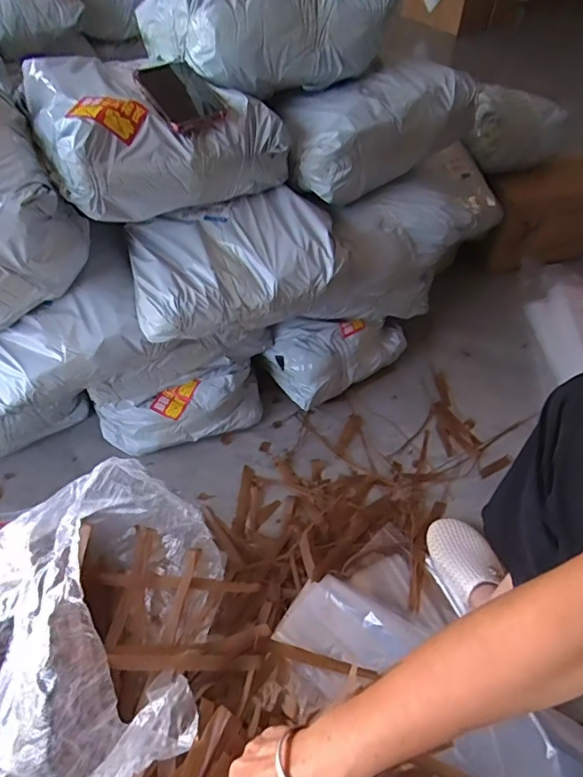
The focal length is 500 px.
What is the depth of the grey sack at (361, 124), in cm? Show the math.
Edges: (289, 155), (474, 105)
Actual size: about 31.0 cm
Apparent size = sqrt((474 - 289)^2 + (155 - 105)^2) = 192 px
Distance = focal length * actual size / apparent size = 500 * 31.0 / 192 = 80.7 cm
